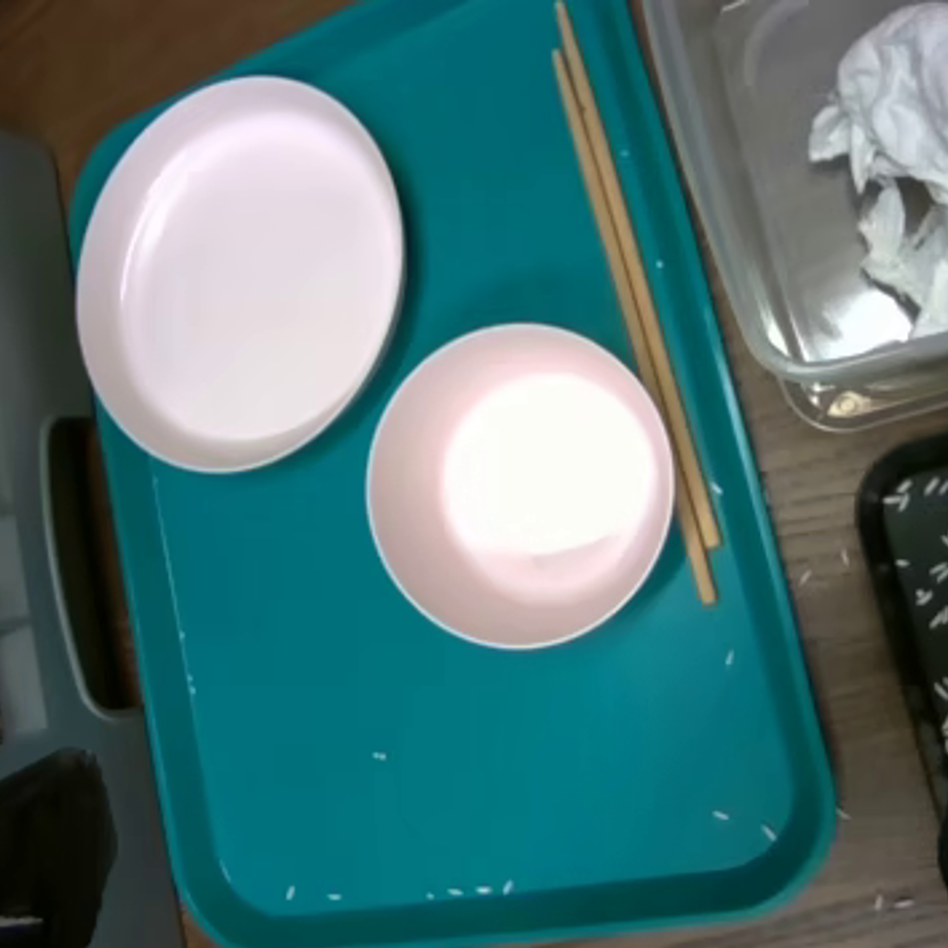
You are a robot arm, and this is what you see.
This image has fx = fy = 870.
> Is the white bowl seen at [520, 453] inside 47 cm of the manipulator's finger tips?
Yes
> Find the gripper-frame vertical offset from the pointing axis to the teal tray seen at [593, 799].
The gripper's vertical error to the teal tray seen at [593, 799], expressed in its own frame, is 19.4 cm down.
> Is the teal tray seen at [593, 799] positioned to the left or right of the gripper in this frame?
I'd say right.
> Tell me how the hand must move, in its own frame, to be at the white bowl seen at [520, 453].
Go 0.3 cm left, 7.1 cm down and 26.5 cm forward.
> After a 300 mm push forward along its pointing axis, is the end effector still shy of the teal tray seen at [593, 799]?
No
